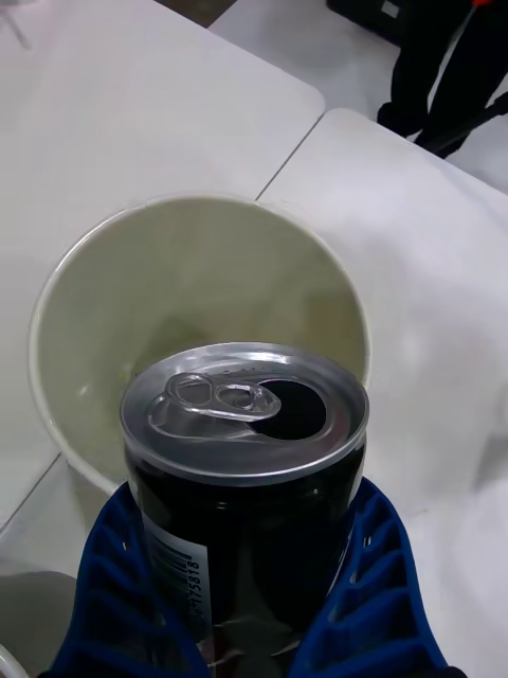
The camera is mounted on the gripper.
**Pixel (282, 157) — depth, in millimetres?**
597 millimetres

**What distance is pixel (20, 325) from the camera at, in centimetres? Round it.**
47 centimetres

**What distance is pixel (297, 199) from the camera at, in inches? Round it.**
23 inches

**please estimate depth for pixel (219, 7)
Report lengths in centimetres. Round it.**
191 centimetres

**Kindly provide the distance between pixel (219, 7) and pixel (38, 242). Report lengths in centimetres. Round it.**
199 centimetres

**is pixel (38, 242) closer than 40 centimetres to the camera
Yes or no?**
no

